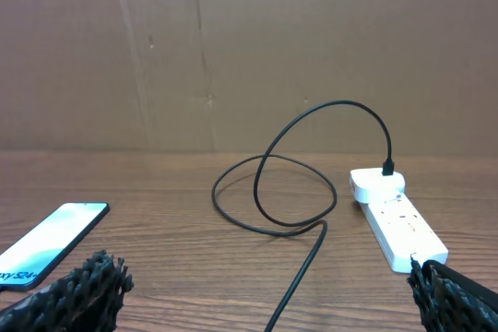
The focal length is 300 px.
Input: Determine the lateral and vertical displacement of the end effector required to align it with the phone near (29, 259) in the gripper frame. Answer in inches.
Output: The gripper should go 11.4in to the left and 6.9in down.
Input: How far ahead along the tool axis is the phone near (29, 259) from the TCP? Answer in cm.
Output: 19.8cm forward.
